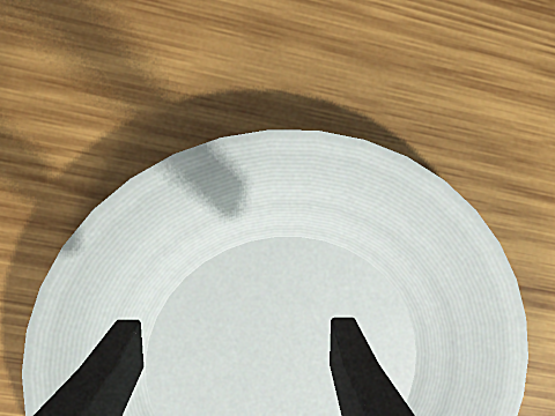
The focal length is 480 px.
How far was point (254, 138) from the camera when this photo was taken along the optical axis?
190 mm

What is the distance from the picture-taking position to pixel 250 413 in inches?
9.00

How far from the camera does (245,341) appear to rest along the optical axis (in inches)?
8.71

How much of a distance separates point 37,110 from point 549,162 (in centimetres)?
22.7

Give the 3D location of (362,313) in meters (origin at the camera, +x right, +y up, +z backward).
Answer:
(0.040, -0.049, -0.224)

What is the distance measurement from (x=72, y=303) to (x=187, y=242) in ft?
0.174

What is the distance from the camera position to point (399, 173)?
19.9cm

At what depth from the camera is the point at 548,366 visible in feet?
0.798

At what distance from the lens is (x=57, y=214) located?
20.7cm

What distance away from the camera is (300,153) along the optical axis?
0.194 meters

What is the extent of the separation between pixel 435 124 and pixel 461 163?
0.073 feet

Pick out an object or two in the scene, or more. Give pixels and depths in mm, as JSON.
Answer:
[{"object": "plate", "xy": [274, 277], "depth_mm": 217}]

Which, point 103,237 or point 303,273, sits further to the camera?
point 303,273

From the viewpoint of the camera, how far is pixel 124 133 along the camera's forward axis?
0.203 meters

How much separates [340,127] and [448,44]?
58 mm

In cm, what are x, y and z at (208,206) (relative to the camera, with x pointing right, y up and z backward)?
(-2.9, 0.1, -20.0)
